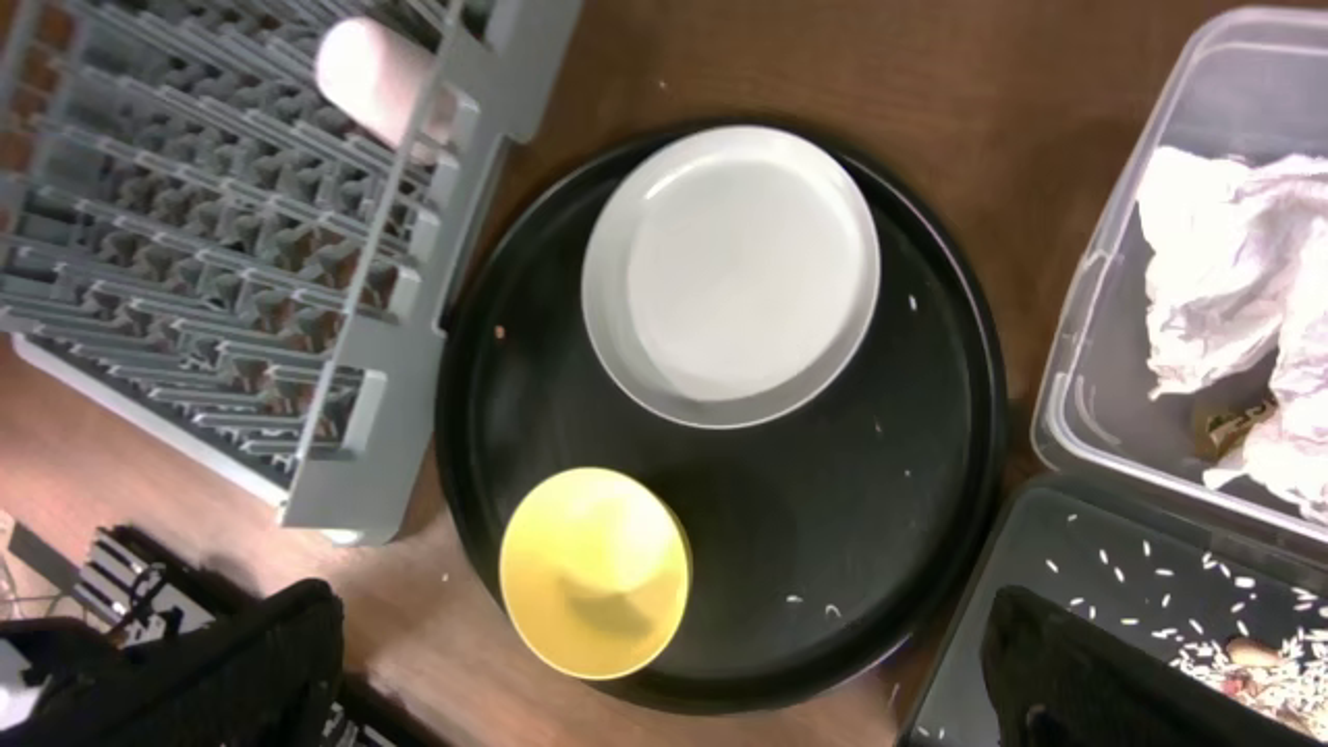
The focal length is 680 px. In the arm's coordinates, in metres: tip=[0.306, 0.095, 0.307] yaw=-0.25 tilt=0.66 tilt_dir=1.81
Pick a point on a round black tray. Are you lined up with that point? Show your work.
Round black tray: at (833, 501)
Going straight down, the gripper lands at: (848, 507)
Error right in the picture ≈ -0.009 m
Error up in the picture ≈ 0.004 m
Picture right, in the arm's axes = (cos(yaw), sin(yaw)) = (cos(-0.25), sin(-0.25)) = (0.969, -0.247)
Picture up, in the arm's axes = (-sin(yaw), cos(yaw)) = (0.247, 0.969)
Move = error right * picture right + error up * picture up = -0.009 * (0.969, -0.247) + 0.004 * (0.247, 0.969) = (-0.008, 0.006) m
Goal = tip + move = (0.306, 0.095) + (-0.008, 0.006) = (0.298, 0.101) m
Distance to move = sqrt((-0.008)^2 + 0.006^2) = 0.010 m
Lined up (within 0.02 m)? 0.010 < 0.02, so yes
